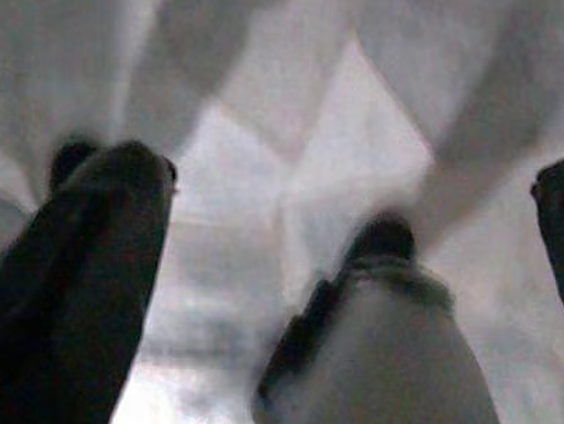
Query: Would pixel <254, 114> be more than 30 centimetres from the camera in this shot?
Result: yes
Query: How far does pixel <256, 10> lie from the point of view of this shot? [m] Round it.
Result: approx. 0.59 metres
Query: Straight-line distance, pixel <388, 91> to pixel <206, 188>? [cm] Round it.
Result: approx. 22 centimetres
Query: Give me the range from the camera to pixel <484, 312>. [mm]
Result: approx. 604 millimetres
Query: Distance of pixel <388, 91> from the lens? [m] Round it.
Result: approx. 0.58 metres
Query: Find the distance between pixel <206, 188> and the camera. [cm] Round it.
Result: approx. 62 centimetres
